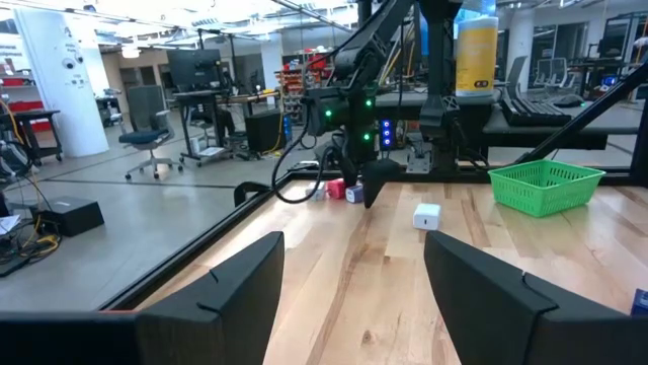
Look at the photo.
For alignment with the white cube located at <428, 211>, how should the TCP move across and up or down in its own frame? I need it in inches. Right by 5.9 inches and down by 6.3 inches
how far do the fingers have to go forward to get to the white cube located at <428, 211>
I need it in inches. ~15.0 inches
